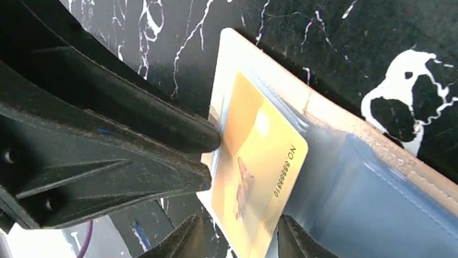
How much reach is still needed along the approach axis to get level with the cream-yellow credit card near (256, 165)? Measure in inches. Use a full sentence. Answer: The approach depth from the fingertips to the cream-yellow credit card near (256, 165) is about 0.9 inches.
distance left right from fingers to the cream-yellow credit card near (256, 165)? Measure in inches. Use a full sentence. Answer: Measured sideways from the fingers, the position of the cream-yellow credit card near (256, 165) is 0.3 inches right.
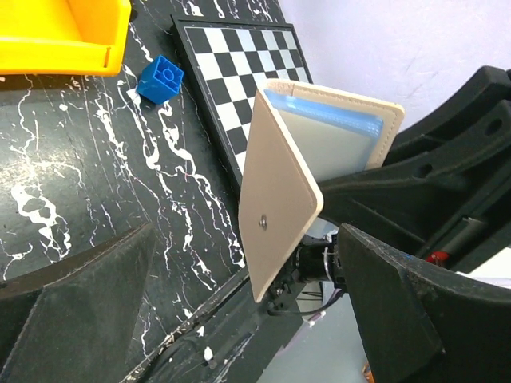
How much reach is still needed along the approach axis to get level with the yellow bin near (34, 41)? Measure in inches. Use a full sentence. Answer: The approach depth from the fingertips to the yellow bin near (34, 41) is about 6.5 inches.
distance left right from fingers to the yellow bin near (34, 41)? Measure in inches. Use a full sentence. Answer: Measured sideways from the fingers, the position of the yellow bin near (34, 41) is 6.6 inches left.
